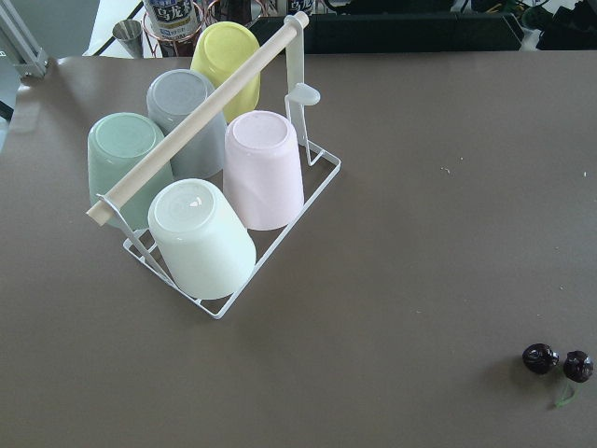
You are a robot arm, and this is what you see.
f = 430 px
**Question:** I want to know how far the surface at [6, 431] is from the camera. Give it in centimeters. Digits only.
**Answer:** 39.3

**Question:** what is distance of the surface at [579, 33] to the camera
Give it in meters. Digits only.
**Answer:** 0.635

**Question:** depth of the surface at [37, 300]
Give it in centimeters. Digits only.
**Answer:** 44.6

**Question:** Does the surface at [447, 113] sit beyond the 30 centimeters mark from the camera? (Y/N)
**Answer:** Y

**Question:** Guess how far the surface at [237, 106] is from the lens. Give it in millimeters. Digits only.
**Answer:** 418

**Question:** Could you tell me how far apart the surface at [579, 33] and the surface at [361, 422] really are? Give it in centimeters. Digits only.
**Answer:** 63.1

